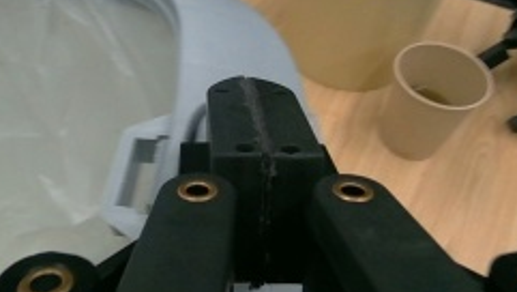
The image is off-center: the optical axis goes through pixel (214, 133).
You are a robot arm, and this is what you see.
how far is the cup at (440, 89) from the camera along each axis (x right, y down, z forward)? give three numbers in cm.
(19.8, -3.9, 40.6)
